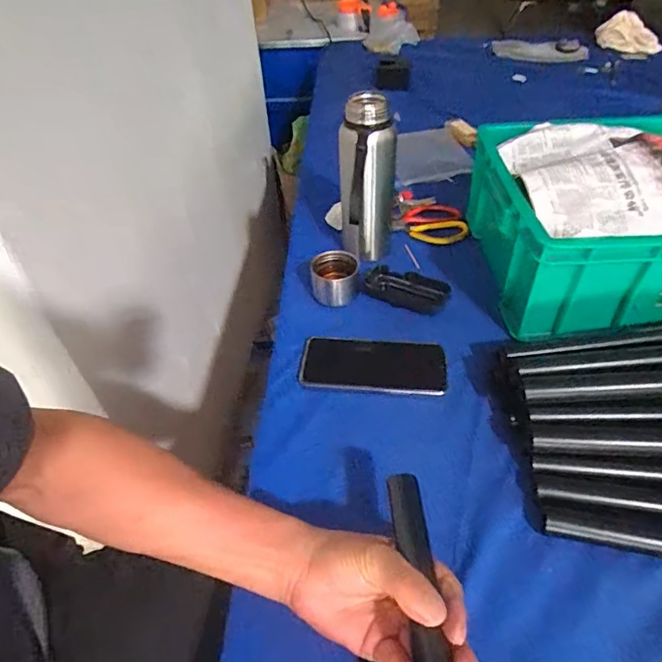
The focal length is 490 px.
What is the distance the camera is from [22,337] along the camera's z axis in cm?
69.5

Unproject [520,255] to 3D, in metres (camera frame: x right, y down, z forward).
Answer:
(0.214, -0.085, 0.549)

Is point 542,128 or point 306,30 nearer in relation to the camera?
point 542,128

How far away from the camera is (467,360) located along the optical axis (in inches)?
22.06

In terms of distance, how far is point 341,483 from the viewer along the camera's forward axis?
18.32 inches

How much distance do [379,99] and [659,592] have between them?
564 millimetres

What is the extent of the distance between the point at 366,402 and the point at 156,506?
239 mm

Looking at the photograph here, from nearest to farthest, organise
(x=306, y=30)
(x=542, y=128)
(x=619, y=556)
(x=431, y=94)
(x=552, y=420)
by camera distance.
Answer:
(x=619, y=556)
(x=552, y=420)
(x=542, y=128)
(x=431, y=94)
(x=306, y=30)

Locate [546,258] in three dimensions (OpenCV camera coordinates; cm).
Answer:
(22.0, -7.4, 49.5)

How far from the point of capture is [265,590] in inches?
14.67

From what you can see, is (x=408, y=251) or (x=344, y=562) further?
(x=408, y=251)

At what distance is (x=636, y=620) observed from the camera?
366 millimetres

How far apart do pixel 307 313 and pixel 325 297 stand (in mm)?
33

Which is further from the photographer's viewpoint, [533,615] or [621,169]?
[621,169]

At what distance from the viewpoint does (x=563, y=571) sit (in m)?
0.39

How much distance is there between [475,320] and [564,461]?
21.8cm

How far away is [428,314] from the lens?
629 mm

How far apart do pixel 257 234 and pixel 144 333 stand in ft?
2.39

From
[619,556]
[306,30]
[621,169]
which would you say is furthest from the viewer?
[306,30]

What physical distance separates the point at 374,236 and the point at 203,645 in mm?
523

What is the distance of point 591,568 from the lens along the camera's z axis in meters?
0.39

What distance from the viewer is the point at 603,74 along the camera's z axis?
3.954ft

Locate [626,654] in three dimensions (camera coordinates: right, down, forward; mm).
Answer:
(214, 234, 352)
